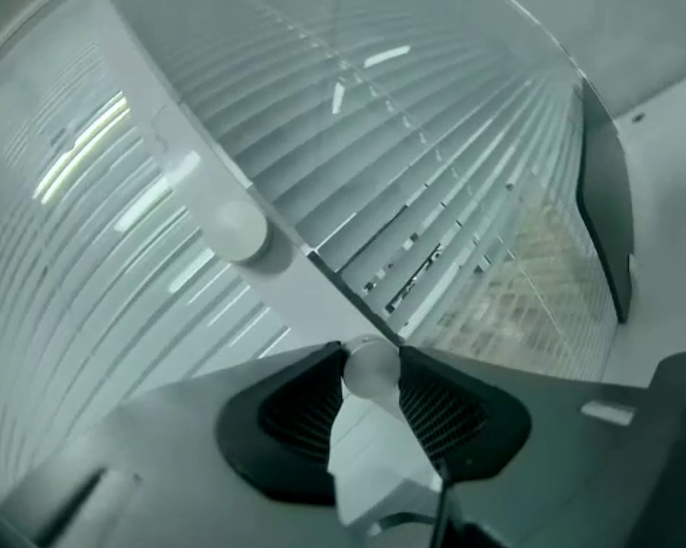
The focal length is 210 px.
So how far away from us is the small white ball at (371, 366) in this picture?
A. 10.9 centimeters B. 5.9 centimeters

A

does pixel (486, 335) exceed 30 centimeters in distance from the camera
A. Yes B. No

B

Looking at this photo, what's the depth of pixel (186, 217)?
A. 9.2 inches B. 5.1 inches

B

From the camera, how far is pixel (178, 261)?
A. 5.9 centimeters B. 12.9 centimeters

B

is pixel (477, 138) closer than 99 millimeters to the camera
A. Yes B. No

B

